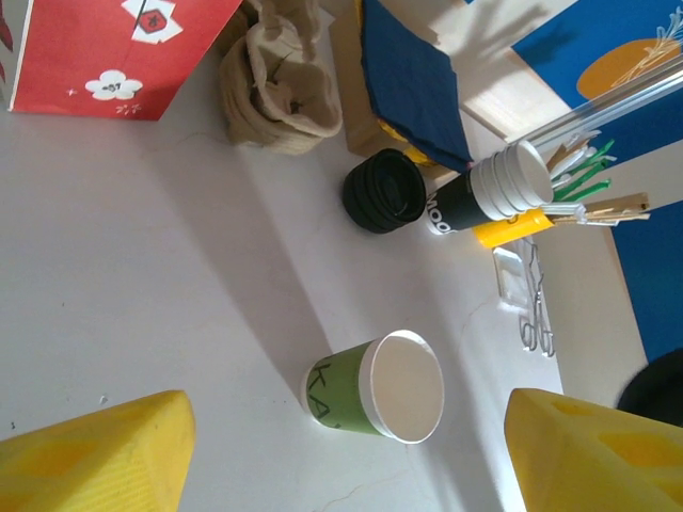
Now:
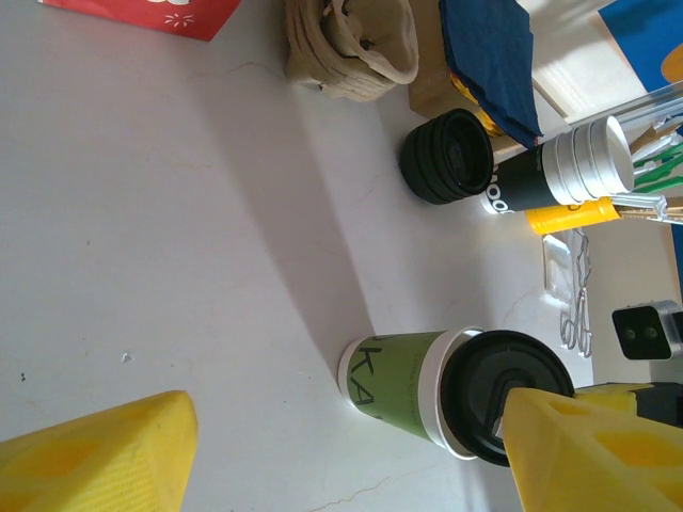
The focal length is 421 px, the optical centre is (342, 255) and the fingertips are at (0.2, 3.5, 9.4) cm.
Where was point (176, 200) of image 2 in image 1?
[139, 258]
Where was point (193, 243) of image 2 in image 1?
[158, 294]
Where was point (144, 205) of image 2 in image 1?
[111, 266]
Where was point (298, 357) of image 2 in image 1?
[261, 383]
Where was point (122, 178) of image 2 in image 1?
[89, 246]
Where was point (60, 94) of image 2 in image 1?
[29, 183]
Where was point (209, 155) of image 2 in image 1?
[166, 216]
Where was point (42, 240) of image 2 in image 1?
[21, 307]
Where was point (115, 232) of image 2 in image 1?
[86, 292]
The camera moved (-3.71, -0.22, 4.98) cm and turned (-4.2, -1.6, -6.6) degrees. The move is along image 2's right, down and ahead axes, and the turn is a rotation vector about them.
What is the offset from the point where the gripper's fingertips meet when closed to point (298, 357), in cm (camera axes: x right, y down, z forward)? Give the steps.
In image 1: (261, 383)
Lens distortion: small
With the camera's turn undone = (261, 383) rotated by (4.2, 1.6, 6.6) degrees = (262, 340)
Disparity in x = 262 - 298 = -36 px
Pixels from centre = 262 - 342 = -80 px
Depth = (focal length · move right - pixels from centre · move ahead) / disparity = (421 · (-3.71) - (-80) · 4.98) / (-36) = (-1561.91 - (-398.4)) / (-36) = -1163.51 / (-36) = 32.3 cm
Right of the camera = (x - centre x) · depth / focal length = (298 - 342) · 32.3 / 421 = -3.4 cm
Down from the camera = (y - centre y) · depth / focal length = (357 - 255) · 32.3 / 421 = 7.8 cm
Offset = (right, down, depth) - fingertips = (-3.4, 7.8, 32.3) - (0.2, 3.5, 9.4) = (-3.6, 4.3, 22.9) cm
Between the fingers? no
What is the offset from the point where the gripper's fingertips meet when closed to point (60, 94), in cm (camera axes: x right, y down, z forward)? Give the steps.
In image 1: (29, 183)
Lens distortion: small
With the camera's turn undone = (29, 183) rotated by (4.2, 1.6, 6.6) degrees = (53, 118)
Disparity in y = 118 - 94 = 24 px
Pixels from centre = 118 - 255 = -137 px
Depth = (focal length · move down - pixels from centre · move ahead) / disparity = (421 · (-0.22) - (-137) · 4.98) / 24 = (-92.62 - (-682.26)) / 24 = 589.64 / 24 = 24.6 cm
Right of the camera ≈ -16.7 cm
Down from the camera ≈ -9.5 cm
Offset = (right, down, depth) - fingertips = (-16.7, -9.5, 24.6) - (0.2, 3.5, 9.4) = (-16.9, -13.0, 15.2) cm
Between the fingers? no
